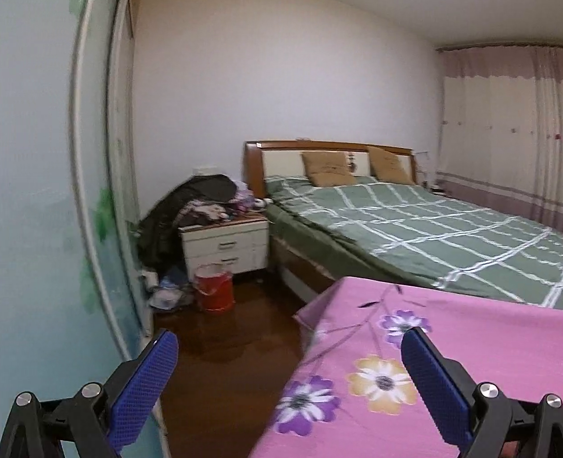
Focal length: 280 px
Prompt: How far back from the lens is point (449, 174), in m? Tell me briefly.
Response: Roughly 3.02 m.

Prompt: Tell me if point (118, 136) is farther away than point (406, 97). Yes or no?
Response: No.

Prompt: From where the camera stands, is point (86, 74) or point (423, 200) closer? Tell me briefly.
Response: point (86, 74)

Prompt: Looking at this photo, would you say point (359, 308) is nearer to the camera than point (429, 128)? Yes or no?
Response: Yes.

